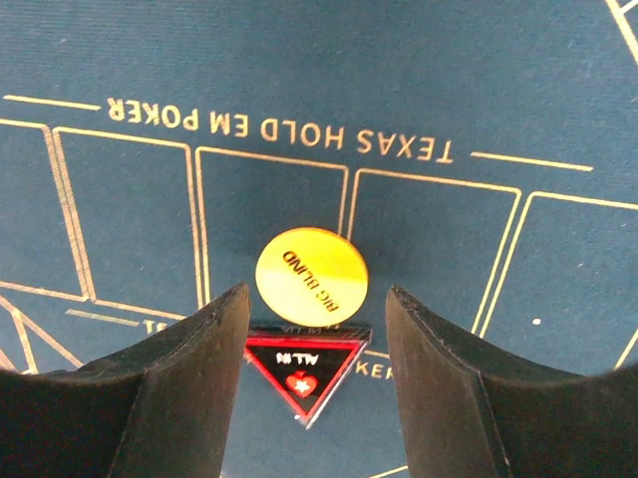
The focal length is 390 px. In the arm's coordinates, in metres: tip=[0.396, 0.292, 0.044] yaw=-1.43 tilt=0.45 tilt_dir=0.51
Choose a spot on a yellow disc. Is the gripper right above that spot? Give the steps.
Yellow disc: at (311, 274)
Spot straight below the gripper: (323, 271)
Error right in the image ≈ -0.005 m
Error up in the image ≈ -0.002 m
Image right, in the arm's axes = (cos(yaw), sin(yaw)) = (cos(-1.43), sin(-1.43)) = (0.140, -0.990)
Image up, in the arm's axes = (-sin(yaw), cos(yaw)) = (0.990, 0.140)
Move = error right × image right + error up × image up = -0.005 × (0.140, -0.990) + (-0.002) × (0.990, 0.140) = (-0.003, 0.005) m
New position = tip + move = (0.396, 0.292) + (-0.003, 0.005) = (0.393, 0.297) m
Distance to move = √((-0.003)² + 0.005²) = 0.006 m
Lined up (within 0.02 m)? 0.006 < 0.02, so yes
